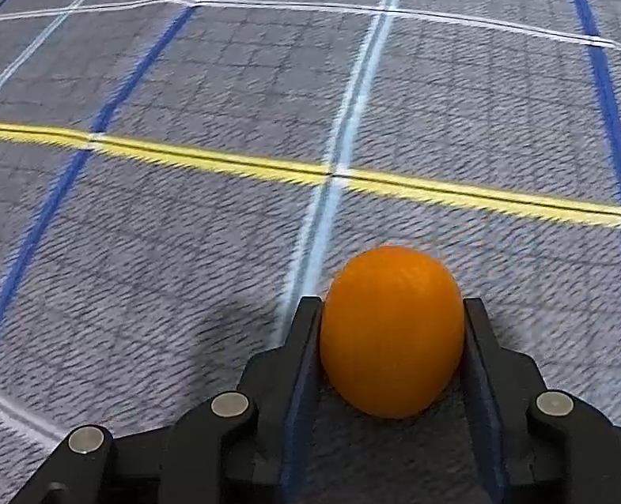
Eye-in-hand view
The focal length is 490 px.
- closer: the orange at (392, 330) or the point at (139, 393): the orange at (392, 330)
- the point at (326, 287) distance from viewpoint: 5.5 in
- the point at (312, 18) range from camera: 8.5 in
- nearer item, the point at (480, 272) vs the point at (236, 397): the point at (236, 397)
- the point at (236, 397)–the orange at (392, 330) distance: 1.4 in
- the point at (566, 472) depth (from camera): 2.4 in
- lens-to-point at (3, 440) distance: 4.9 in
